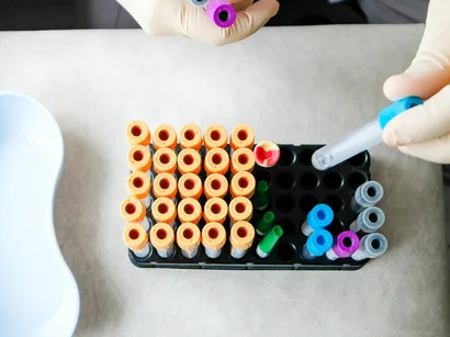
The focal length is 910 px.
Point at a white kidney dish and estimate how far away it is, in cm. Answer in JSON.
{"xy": [2, 232], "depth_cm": 75.3}
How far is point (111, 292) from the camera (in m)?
0.743
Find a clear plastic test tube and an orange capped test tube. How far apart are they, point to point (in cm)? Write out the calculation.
Clear plastic test tube: at (360, 136), depth ≈ 69.2 cm
Orange capped test tube: at (240, 238), depth ≈ 70.3 cm
Difference across the image ≈ 12.0 cm
Depth difference = 70.3 - 69.2 = 1.1 cm
Straight-line distance = sqrt(difference across the image^2 + depth difference^2) = sqrt(12.0^2 + 1.1^2) = 12.1 cm
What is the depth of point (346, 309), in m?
0.745
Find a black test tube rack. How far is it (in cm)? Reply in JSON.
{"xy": [288, 214], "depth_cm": 74.4}
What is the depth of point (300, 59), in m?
0.793
